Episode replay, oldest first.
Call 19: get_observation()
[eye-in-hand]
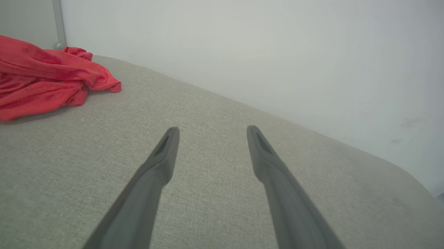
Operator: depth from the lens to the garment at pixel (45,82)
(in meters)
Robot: From the lens, the garment at pixel (45,82) is about 0.225 m away.
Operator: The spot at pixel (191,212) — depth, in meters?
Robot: The depth of the spot at pixel (191,212) is 0.201 m.
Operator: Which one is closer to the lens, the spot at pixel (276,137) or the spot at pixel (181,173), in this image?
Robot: Of the two, the spot at pixel (276,137) and the spot at pixel (181,173), the one nearest the camera is the spot at pixel (181,173).
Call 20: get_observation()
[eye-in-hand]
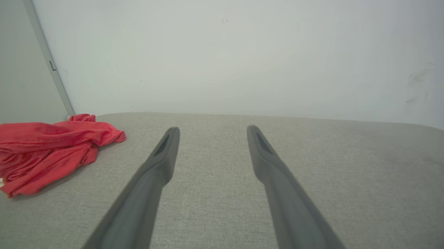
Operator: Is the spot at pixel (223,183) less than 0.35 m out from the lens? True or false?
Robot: true
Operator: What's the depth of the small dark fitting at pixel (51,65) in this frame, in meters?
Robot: The small dark fitting at pixel (51,65) appears at a camera distance of 0.619 m.
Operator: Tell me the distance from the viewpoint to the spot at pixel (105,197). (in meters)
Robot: The range from the camera to the spot at pixel (105,197) is 0.240 m.
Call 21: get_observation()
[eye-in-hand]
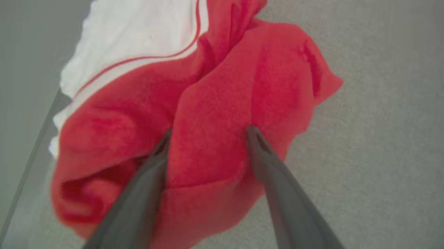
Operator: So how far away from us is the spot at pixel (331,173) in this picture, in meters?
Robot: Judging by eye, the spot at pixel (331,173) is 0.144 m from the camera.
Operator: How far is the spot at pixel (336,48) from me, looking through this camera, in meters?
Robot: The distance between the lens and the spot at pixel (336,48) is 0.151 m.
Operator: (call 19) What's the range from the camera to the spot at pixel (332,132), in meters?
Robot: The distance from the camera to the spot at pixel (332,132) is 0.702 m.
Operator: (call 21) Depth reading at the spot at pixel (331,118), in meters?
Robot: From the lens, the spot at pixel (331,118) is about 0.146 m away.
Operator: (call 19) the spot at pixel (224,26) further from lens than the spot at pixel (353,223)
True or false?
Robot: true
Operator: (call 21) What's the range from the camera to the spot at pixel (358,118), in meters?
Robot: From the lens, the spot at pixel (358,118) is about 0.147 m away.
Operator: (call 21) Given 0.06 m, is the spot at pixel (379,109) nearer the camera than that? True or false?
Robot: false
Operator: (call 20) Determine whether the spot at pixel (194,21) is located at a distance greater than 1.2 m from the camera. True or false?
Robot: false
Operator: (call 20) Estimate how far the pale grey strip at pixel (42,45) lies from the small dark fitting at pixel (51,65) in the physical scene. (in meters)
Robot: The small dark fitting at pixel (51,65) and the pale grey strip at pixel (42,45) sit about 0.077 m from each other.
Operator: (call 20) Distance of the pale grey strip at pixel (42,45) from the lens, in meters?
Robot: The pale grey strip at pixel (42,45) sits 0.575 m from the camera.
